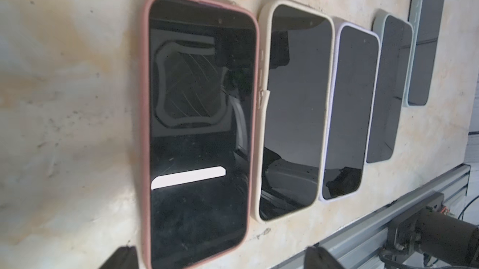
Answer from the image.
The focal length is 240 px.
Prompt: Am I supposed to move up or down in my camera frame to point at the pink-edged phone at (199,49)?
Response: Up.

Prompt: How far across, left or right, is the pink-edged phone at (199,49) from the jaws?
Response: Left: 0.7 centimetres.

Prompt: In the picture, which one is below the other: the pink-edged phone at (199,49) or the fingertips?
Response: The fingertips.

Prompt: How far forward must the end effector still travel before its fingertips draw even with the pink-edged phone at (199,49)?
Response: 7.4 centimetres.

